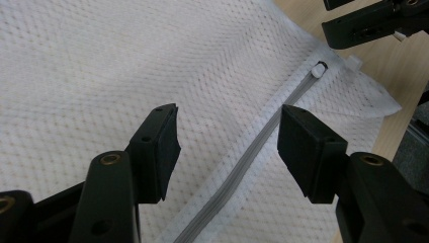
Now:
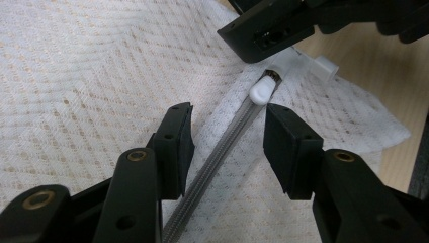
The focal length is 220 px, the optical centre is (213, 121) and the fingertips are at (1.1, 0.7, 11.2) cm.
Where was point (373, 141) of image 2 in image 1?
[379, 111]
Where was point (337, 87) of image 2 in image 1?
[359, 78]
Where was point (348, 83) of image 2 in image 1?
[366, 76]
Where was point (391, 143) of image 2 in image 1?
[389, 113]
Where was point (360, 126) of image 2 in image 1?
[371, 101]
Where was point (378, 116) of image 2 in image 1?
[383, 97]
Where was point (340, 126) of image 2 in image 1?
[359, 100]
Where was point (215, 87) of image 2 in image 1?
[288, 67]
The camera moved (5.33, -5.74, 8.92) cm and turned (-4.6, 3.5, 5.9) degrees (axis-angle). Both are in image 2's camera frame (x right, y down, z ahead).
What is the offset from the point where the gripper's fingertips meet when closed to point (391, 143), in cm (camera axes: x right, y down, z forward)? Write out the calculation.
In image 1: (389, 113)
Lens distortion: small
With the camera's turn undone = (389, 113) rotated by (4.6, -3.5, -5.9) degrees = (367, 79)
Shift in y = 79 - 143 = -64 px
Pixels from centre = 79 - 121 = -42 px
Depth = (focal length * move down - pixels from centre * move ahead) / shift = (220 * (-5.74) - (-42) * 8.92) / (-64) = (-1262.8 - (-374.64)) / (-64) = -888.16 / (-64) = 13.9 cm
Right of the camera = (x - centre x) * depth / focal length = (391 - 213) * 13.9 / 220 = 11.2 cm
Down from the camera = (y - centre y) * depth / focal length = (143 - 121) * 13.9 / 220 = 1.4 cm
From the fingertips = (right, down, depth) - fingertips = (11.2, 1.4, 13.9) - (1.1, 0.7, 11.2) = (10.1, 0.7, 2.7) cm
Between the fingers? no
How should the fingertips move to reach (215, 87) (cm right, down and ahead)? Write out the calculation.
In image 1: (288, 67)
Lens distortion: small
With the camera's turn undone = (288, 67) rotated by (4.6, -3.5, -5.9) degrees = (268, 42)
Shift in x = 268 - 215 = 53 px
Pixels from centre = 268 - 213 = 55 px
Depth = (focal length * move right - pixels from centre * move ahead) / shift = (220 * 5.33 - 55 * 8.92) / 53 = (1172.6 - 490.6) / 53 = 682 / 53 = 12.9 cm
Right of the camera = (x - centre x) * depth / focal length = (215 - 213) * 12.9 / 220 = 0.1 cm
Down from the camera = (y - centre y) * depth / focal length = (87 - 121) * 12.9 / 220 = -2.0 cm
From the fingertips = (right, down, depth) - fingertips = (0.1, -2.0, 12.9) - (1.1, 0.7, 11.2) = (-1.0, -2.7, 1.7) cm
Between the fingers? no
